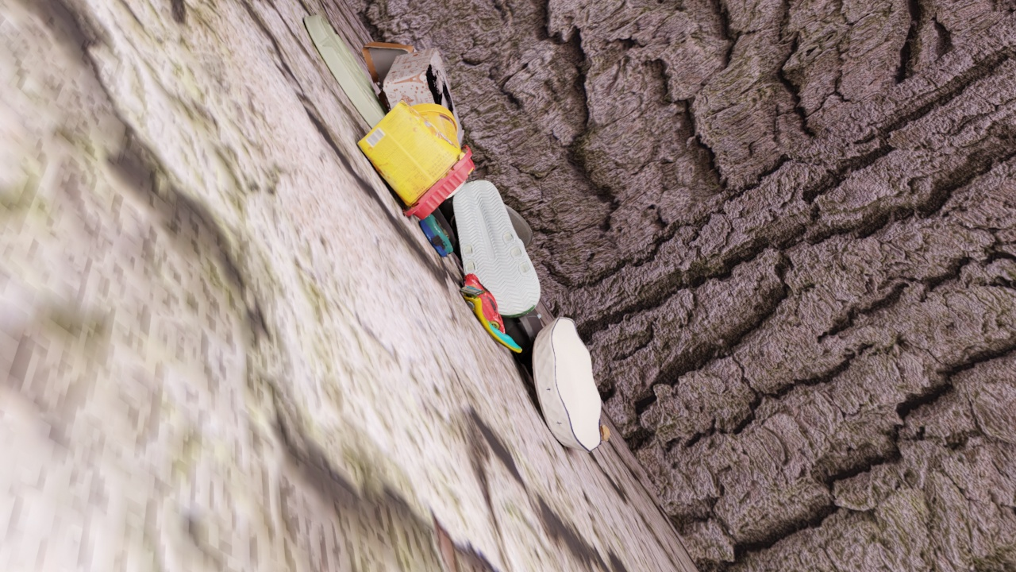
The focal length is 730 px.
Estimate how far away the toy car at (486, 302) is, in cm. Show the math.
Opposite edges: (464, 280), (504, 328)
Physical size ≈ 9.2 cm
Size in the image = √((504 - 464)² + (328 - 280)²) = 62 px
Depth = focal length × physical size / size in the image = 730 × 9.2 / 62 = 108.3 cm
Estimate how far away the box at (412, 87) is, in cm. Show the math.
Opposite edges: (363, 46), (462, 142)
Physical size ≈ 24.7 cm
Size in the image = √((462 - 363)² + (142 - 46)²) = 138 px
Depth = focal length × physical size / size in the image = 730 × 24.7 / 138 = 130.7 cm
